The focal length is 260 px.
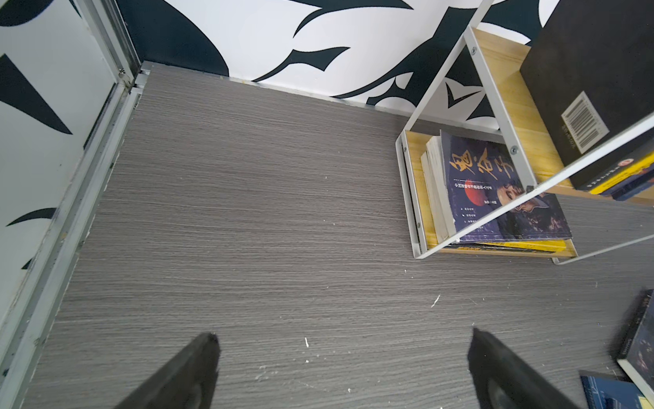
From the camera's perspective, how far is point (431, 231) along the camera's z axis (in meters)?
0.37

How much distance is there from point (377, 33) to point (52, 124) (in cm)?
46.6

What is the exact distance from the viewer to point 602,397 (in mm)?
350

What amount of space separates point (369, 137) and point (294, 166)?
15.5 cm

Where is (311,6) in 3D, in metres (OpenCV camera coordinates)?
(-0.022, -0.277, 0.391)

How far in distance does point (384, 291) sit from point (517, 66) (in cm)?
30.0

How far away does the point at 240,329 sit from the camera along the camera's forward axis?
299mm

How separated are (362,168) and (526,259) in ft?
1.04

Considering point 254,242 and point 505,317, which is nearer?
point 254,242

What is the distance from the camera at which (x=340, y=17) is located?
0.41 m

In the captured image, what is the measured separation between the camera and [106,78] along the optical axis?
40.0 cm

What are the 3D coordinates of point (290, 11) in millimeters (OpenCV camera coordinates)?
(-54, -272, 395)

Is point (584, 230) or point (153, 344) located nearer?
point (153, 344)

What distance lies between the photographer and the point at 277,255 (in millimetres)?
344

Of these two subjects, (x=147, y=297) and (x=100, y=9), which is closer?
(x=147, y=297)

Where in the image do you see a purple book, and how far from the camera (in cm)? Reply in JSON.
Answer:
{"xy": [497, 189], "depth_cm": 36.4}

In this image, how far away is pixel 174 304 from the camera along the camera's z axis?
0.30m

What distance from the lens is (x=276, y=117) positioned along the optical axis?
0.45 metres
